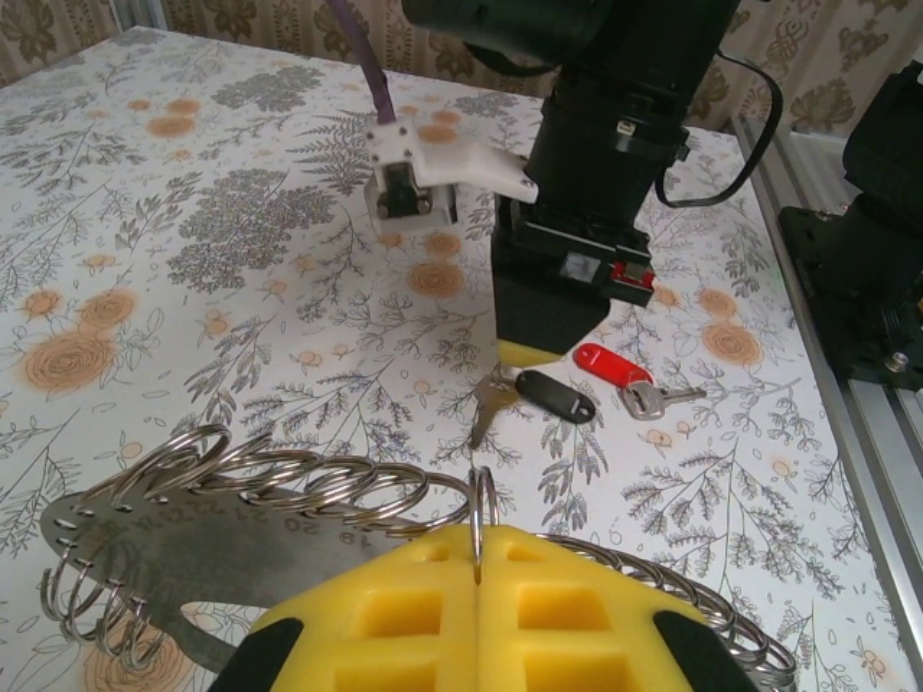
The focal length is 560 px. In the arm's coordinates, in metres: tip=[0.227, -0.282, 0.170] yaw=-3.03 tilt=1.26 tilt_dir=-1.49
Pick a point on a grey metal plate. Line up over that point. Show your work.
Grey metal plate: at (160, 541)
Going straight down, the gripper lands: below the image
Gap right in the image ≈ -0.062 m
Gap up in the image ≈ 0.010 m
Image right, in the arm's axes = (cos(yaw), sin(yaw)) = (cos(-3.03), sin(-3.03)) = (-0.994, -0.111)
Image up, in the arm's axes = (-sin(yaw), cos(yaw)) = (0.111, -0.994)
Move = gap right × image right + gap up × image up = -0.062 × (-0.994, -0.111) + 0.010 × (0.111, -0.994) = (0.063, -0.003) m
Goal = tip + move = (0.227, -0.282) + (0.063, -0.003) = (0.290, -0.285) m
Distance to move = √(0.063² + (-0.003)²) = 0.063 m
Lined up already (within 0.02 m)? 0.063 ≥ 0.02, so no
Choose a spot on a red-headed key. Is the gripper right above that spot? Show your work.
Red-headed key: at (613, 366)
Going straight down, the gripper lands: below the image
Gap right in the image ≈ 0.098 m
Gap up in the image ≈ 0.193 m
Image right, in the arm's axes = (cos(yaw), sin(yaw)) = (cos(-3.03), sin(-3.03)) = (-0.994, -0.111)
Image up, in the arm's axes = (-sin(yaw), cos(yaw)) = (0.111, -0.994)
Move = gap right × image right + gap up × image up = 0.098 × (-0.994, -0.111) + 0.193 × (0.111, -0.994) = (-0.076, -0.203) m
Goal = tip + move = (0.227, -0.282) + (-0.076, -0.203) = (0.151, -0.485) m
Distance to move = √((-0.076)² + (-0.203)²) = 0.217 m
Lined up (within 0.02 m)? 0.217 ≥ 0.02, so no
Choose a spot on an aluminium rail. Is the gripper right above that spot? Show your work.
Aluminium rail: at (851, 389)
Going straight down, the gripper lands: below the image
Gap right in the image ≈ 0.256 m
Gap up in the image ≈ 0.194 m
Image right, in the arm's axes = (cos(yaw), sin(yaw)) = (cos(-3.03), sin(-3.03)) = (-0.994, -0.111)
Image up, in the arm's axes = (-sin(yaw), cos(yaw)) = (0.111, -0.994)
Move = gap right × image right + gap up × image up = 0.256 × (-0.994, -0.111) + 0.194 × (0.111, -0.994) = (-0.233, -0.221) m
Goal = tip + move = (0.227, -0.282) + (-0.233, -0.221) = (-0.006, -0.503) m
Distance to move = √((-0.233)² + (-0.221)²) = 0.321 m
Lined up (within 0.02 m)? 0.321 ≥ 0.02, so no
